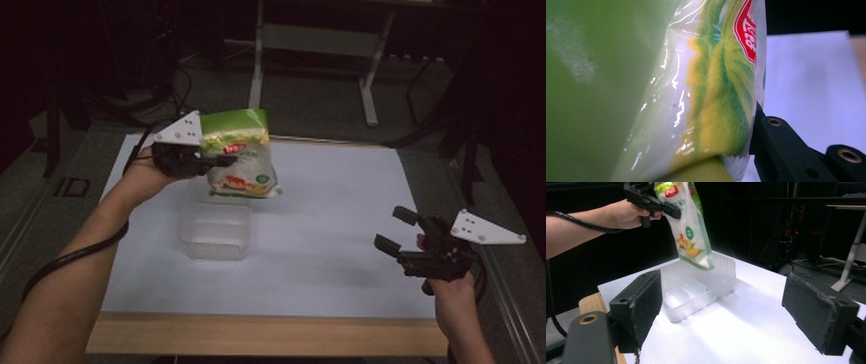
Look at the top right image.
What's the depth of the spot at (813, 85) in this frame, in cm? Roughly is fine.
38 cm
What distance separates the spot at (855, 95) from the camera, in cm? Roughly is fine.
34 cm
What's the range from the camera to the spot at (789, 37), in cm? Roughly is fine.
52 cm
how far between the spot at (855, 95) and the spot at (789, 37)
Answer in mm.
262 mm
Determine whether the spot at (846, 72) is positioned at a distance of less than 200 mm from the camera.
nope
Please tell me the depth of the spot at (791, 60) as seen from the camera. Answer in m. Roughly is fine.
0.45 m
